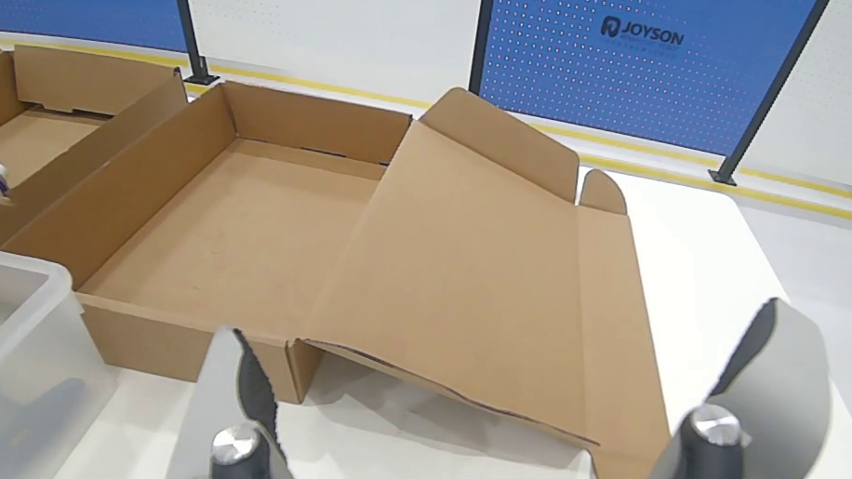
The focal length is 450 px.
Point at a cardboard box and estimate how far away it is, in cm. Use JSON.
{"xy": [456, 271], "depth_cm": 35.2}
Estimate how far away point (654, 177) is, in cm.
234.6
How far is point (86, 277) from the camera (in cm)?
33.9
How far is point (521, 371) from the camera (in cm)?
32.2
